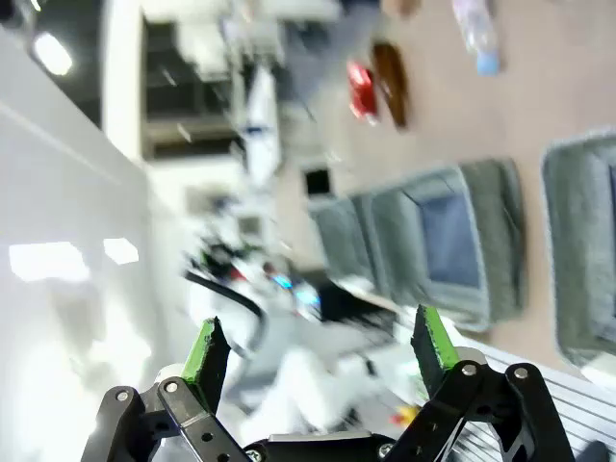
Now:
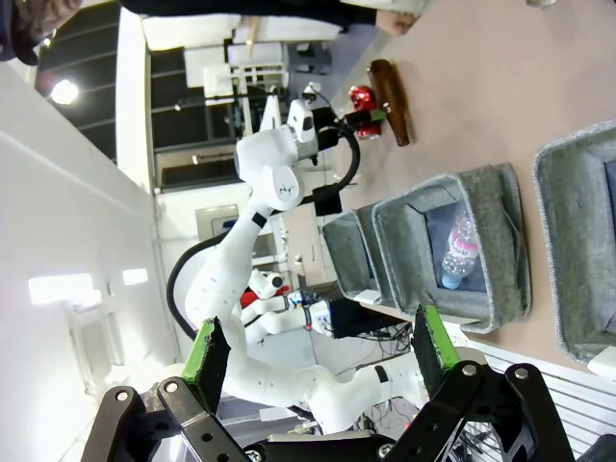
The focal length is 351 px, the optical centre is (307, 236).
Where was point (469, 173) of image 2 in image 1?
[471, 166]
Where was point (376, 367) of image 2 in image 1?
[363, 354]
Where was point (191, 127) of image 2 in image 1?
[183, 101]
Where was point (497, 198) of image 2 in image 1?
[497, 194]
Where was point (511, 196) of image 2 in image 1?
[511, 193]
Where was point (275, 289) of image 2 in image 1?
[265, 273]
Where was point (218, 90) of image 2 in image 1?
[214, 67]
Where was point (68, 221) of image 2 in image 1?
[57, 195]
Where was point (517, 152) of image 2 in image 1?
[519, 148]
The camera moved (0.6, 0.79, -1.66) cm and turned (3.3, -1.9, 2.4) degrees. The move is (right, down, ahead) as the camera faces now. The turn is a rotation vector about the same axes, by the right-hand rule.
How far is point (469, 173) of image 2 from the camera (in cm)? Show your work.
In image 1: (471, 166)
Lens distortion: too large to triangulate
Depth by eye ≈ 41.8 cm
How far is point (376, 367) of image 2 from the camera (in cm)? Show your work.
In image 1: (363, 354)
Lens distortion: too large to triangulate
Depth by eye ≈ 90.6 cm
